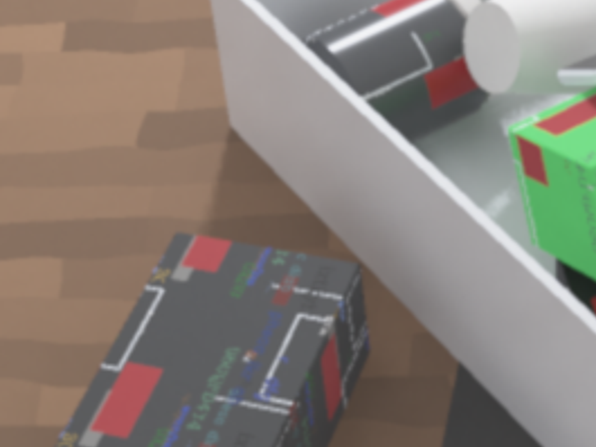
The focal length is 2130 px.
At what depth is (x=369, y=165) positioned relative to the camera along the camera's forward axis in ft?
3.674

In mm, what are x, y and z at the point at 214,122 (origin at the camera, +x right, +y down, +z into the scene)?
(-51, -62, 1294)

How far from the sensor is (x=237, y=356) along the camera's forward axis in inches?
41.44

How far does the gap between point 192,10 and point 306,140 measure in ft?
0.750

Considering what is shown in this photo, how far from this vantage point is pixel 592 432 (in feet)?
3.335

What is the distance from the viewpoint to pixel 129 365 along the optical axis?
3.463 ft

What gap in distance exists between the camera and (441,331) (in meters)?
1.131

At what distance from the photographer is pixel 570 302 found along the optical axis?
3.223 ft

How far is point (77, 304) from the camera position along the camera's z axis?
46.79 inches

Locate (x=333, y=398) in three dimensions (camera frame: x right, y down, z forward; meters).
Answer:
(0.018, 0.089, 1.087)

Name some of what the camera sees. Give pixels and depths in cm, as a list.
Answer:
- jar [408,59]: 120.1 cm
- cup [547,32]: 116.8 cm

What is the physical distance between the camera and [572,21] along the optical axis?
46.27 inches
